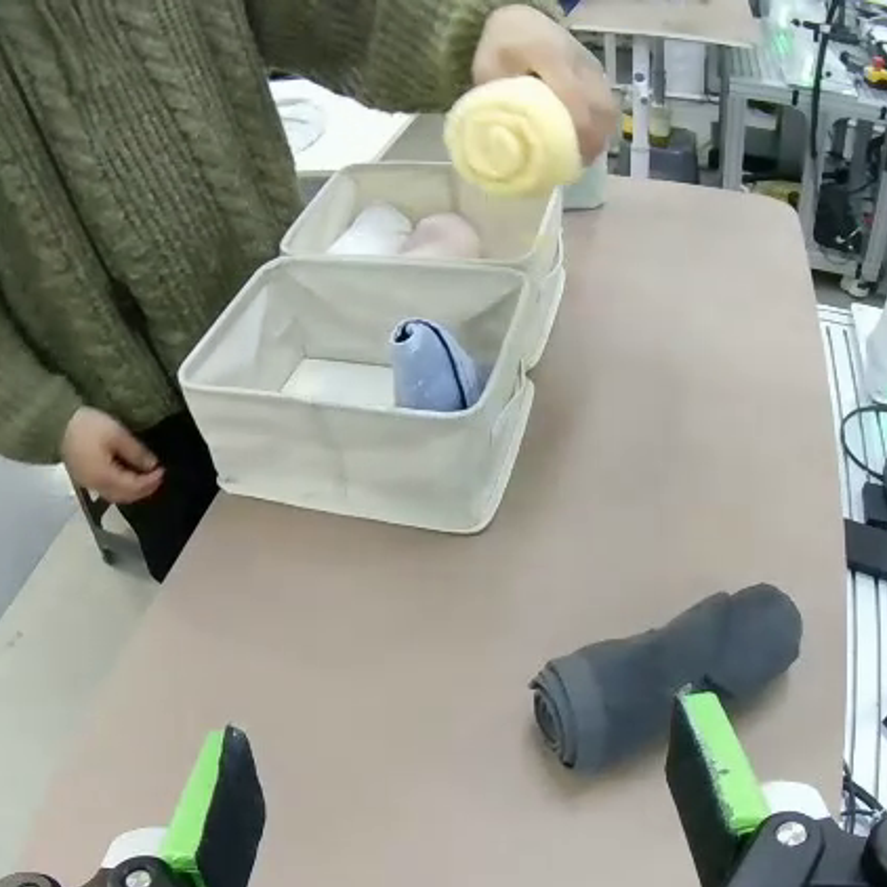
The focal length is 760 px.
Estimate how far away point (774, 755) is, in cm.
49.2
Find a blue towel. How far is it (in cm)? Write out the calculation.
Position in the image: (438, 377)
Endpoints: (438, 326), (438, 410)
Apparent span = 410 - 326 = 84 px
True span ≈ 6.8 cm
Depth = focal length × true span / apparent span = 760 × 6.8 / 84 = 61.5 cm
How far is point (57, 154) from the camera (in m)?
0.583
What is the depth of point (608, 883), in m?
0.456
